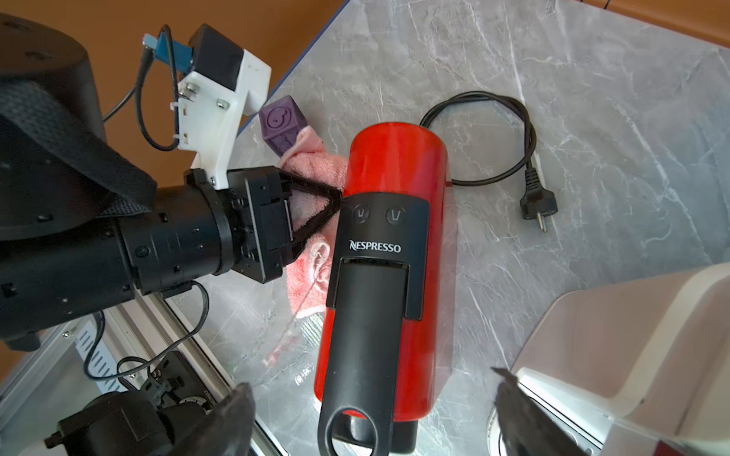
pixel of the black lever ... (366,339)
